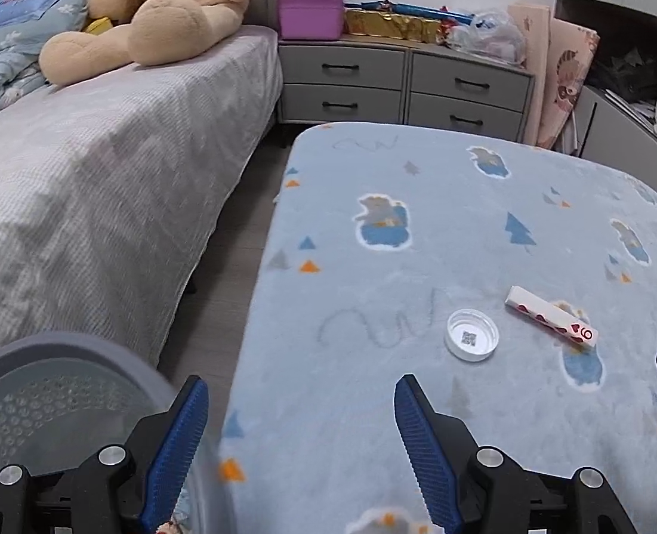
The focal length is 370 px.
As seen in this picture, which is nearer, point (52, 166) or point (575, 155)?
point (52, 166)

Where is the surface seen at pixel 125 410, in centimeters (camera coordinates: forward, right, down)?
(24.6, -16.3, 11.3)

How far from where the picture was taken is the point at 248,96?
0.938 m

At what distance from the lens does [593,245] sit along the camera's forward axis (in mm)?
348

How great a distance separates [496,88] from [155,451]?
144.3cm

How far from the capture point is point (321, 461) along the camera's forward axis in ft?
0.620

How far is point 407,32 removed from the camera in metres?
1.217

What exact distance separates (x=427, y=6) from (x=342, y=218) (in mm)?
1400

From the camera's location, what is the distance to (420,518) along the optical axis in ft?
0.536

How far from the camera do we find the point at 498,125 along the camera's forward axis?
4.047ft

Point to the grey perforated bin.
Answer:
(61, 430)

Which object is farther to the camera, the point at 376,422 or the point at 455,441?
the point at 376,422

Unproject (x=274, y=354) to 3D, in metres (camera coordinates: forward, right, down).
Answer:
(0.242, -0.036, 0.059)

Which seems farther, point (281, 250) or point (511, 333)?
point (281, 250)

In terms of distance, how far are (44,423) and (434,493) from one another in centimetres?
33.6

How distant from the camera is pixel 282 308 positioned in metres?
0.270

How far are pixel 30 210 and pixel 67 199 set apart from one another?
62 mm

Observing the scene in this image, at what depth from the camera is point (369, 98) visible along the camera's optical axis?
4.113 ft
